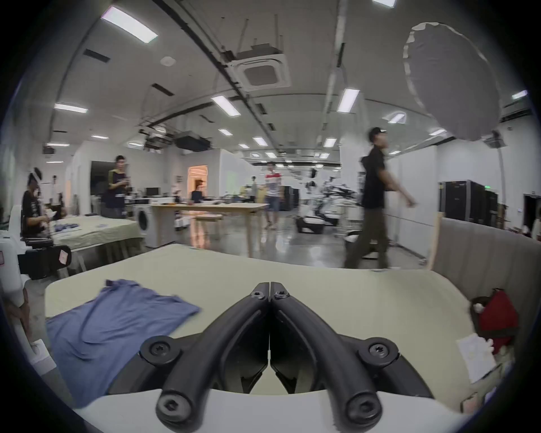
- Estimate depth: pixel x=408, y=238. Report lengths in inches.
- Roughly 86.2 inches.
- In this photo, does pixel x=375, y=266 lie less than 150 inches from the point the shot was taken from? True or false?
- True.
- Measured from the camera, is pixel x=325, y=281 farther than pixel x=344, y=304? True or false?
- True.
